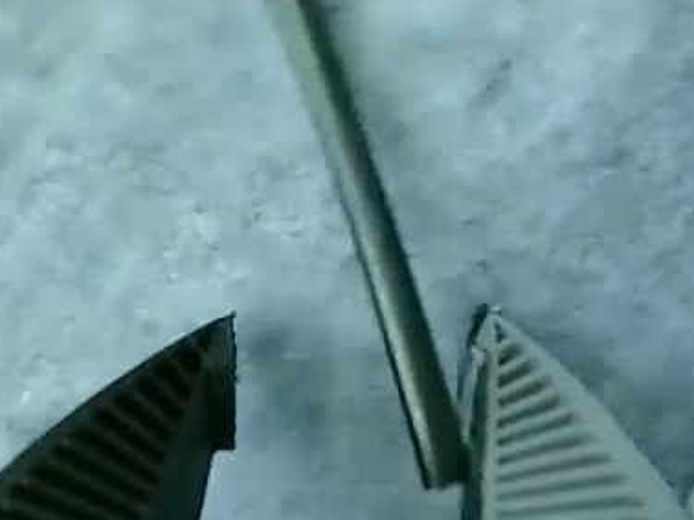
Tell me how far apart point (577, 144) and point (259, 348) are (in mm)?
63

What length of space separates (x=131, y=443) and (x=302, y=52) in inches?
2.45

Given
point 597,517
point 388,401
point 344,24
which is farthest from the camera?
point 388,401

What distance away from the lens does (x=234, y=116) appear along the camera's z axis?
5.18 inches

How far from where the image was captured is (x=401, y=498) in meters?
0.158

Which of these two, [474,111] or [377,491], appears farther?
[377,491]

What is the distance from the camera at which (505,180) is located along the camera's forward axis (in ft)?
0.438

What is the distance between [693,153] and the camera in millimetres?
130

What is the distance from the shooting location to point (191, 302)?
0.476 feet

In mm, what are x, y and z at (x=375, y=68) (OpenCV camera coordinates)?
(4, -29, 127)

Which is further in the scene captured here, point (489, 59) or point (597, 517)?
point (489, 59)

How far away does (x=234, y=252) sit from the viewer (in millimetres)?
141

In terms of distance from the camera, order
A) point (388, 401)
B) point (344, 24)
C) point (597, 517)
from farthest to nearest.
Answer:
point (388, 401)
point (344, 24)
point (597, 517)

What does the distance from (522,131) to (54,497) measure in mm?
85

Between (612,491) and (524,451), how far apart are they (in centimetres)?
1.1

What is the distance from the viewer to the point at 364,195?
130 millimetres

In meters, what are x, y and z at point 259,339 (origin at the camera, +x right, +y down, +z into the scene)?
(-0.016, 0.014, 0.147)

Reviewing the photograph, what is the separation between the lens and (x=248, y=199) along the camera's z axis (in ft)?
0.450

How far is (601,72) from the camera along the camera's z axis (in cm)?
12.6

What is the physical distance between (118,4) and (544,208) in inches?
2.92

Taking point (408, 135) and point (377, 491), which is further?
point (377, 491)

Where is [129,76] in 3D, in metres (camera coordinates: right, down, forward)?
(-0.035, -0.029, 0.130)

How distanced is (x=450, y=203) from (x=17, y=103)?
2.87 inches
